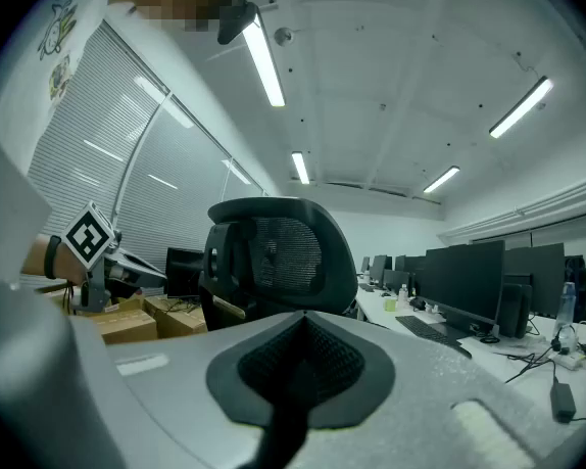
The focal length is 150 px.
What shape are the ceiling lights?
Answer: They are long, thin rectangles.
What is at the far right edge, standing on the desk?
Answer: It is a clear plastic bottle.
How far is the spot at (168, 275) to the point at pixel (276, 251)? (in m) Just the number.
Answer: 1.24
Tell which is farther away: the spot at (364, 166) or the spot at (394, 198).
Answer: spot at (394, 198)
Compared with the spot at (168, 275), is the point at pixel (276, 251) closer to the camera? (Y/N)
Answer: Y
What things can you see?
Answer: I can see a mesh-backed chair, monitors on a desk, cardboard boxes, window blinds, ceiling lights and a black-and-white marker.
